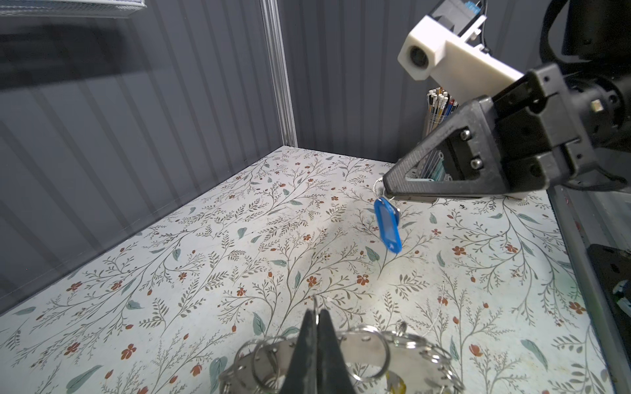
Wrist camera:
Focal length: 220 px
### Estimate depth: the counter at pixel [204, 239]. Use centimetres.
43 cm.

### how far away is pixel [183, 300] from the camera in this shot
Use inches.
13 in.

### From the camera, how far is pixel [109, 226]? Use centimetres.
46 cm.

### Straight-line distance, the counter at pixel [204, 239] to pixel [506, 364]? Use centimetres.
47 cm.

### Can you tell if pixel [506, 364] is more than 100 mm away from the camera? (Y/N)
Y.

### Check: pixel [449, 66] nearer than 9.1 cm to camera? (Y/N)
N.

